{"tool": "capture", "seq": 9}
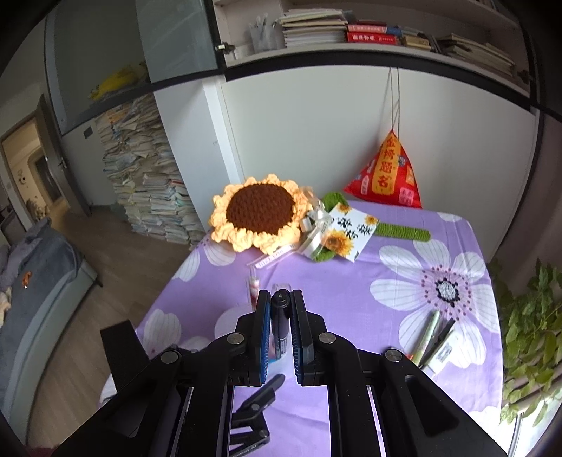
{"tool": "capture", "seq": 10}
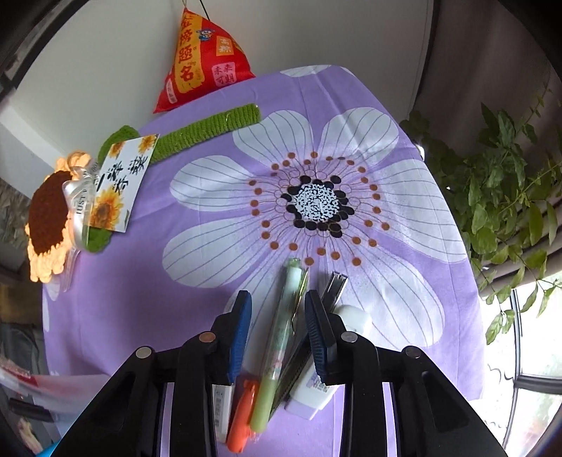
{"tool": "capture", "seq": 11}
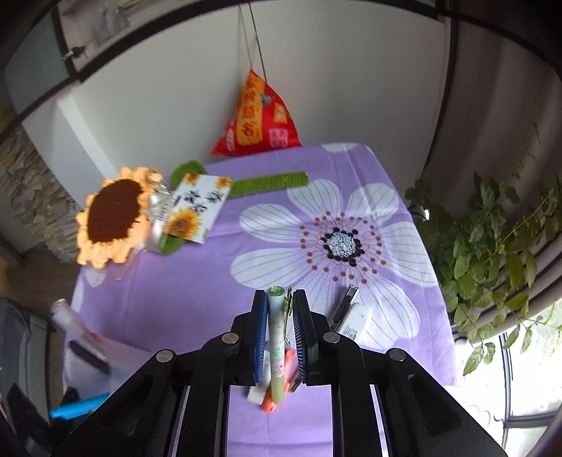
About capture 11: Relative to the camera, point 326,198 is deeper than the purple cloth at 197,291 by 2.0 in.
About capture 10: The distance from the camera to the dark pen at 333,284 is 5.2 in.
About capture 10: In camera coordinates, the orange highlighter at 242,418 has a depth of 4.1 in.
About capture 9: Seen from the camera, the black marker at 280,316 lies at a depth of 4.5 in.
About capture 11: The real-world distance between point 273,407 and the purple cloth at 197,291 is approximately 6.1 in.
